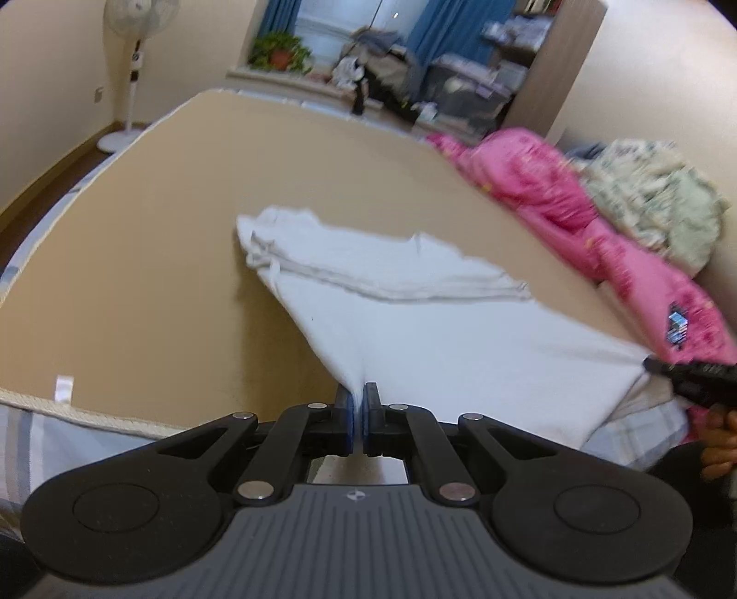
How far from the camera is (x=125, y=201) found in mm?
470

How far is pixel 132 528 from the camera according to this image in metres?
0.042

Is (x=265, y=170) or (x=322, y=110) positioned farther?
(x=322, y=110)

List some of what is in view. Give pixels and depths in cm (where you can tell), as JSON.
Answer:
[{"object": "white garment", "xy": [414, 322]}, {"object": "bed", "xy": [137, 257], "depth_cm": 39.3}, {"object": "pink bedding", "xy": [575, 202], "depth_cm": 111.3}, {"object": "blue curtains", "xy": [276, 18], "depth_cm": 177.7}, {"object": "window", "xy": [318, 27]}]

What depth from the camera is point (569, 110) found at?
189.5 cm

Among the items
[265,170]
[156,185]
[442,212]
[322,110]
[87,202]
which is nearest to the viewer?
[87,202]

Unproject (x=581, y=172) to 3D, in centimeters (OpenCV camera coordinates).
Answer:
(96.8, -57.7, 118.5)

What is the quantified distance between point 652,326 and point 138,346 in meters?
1.277

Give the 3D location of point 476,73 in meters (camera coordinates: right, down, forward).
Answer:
(0.813, -1.603, 1.891)

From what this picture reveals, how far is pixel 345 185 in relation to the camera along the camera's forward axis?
0.789 meters

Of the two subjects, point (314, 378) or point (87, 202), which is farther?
point (87, 202)

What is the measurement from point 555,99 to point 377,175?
201.2 centimetres

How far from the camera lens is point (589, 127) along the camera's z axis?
5.777 feet

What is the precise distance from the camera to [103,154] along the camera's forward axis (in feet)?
4.853

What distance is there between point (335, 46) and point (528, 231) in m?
2.085

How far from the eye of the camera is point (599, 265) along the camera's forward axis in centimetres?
102.6

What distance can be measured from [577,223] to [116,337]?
1.430 m

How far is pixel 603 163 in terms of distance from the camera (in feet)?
4.104
